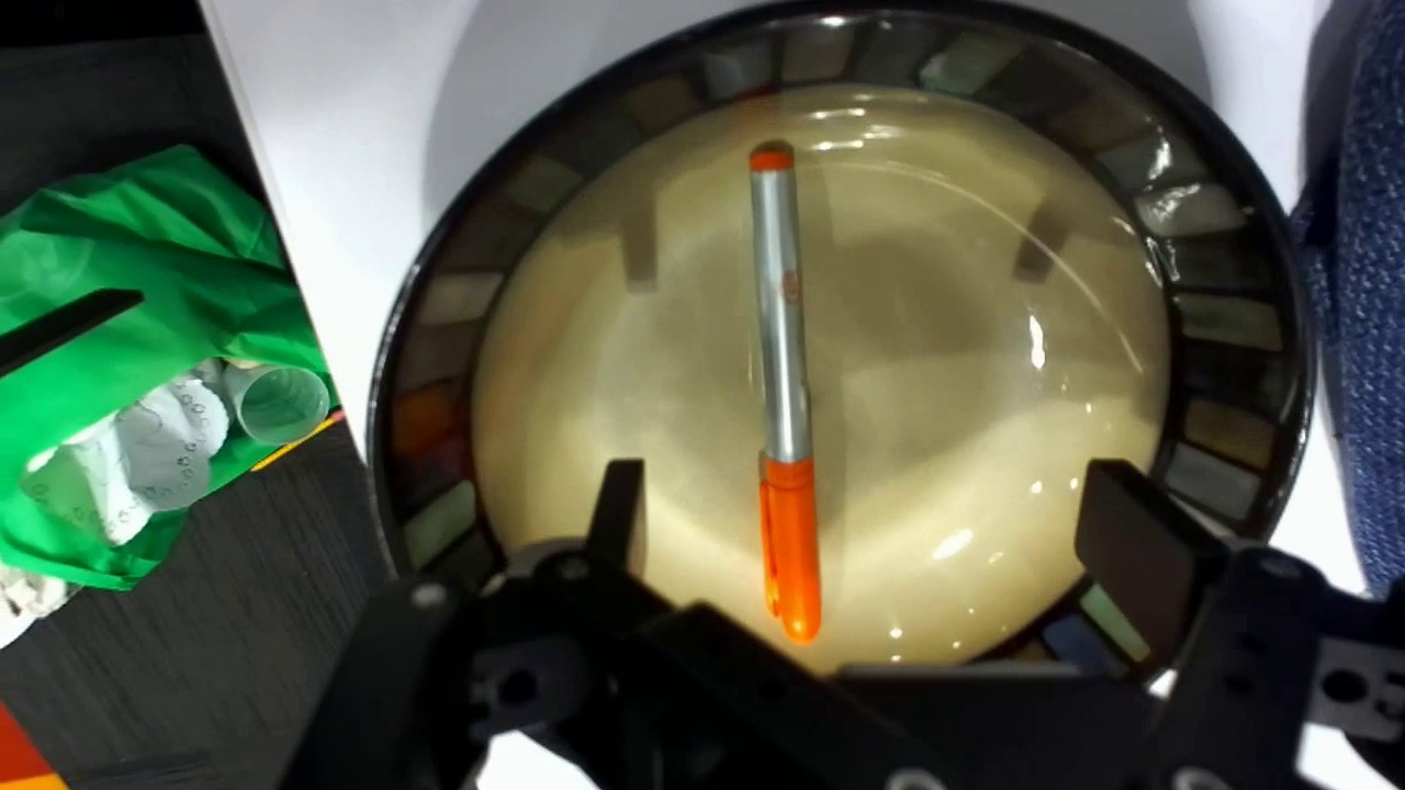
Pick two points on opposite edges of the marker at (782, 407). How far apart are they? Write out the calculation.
Physical size: about 13.3 cm
Edge pixels: (769, 146), (795, 641)
Apparent size = sqrt((795 - 769)^2 + (641 - 146)^2) = 496 px
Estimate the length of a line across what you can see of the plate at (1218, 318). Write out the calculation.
Physical size: about 19.1 cm
Edge pixels: (391, 331), (1304, 342)
Apparent size = sqrt((1304 - 391)^2 + (342 - 331)^2) = 913 px
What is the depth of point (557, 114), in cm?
13.8
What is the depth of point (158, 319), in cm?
71.7
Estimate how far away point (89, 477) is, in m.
0.745
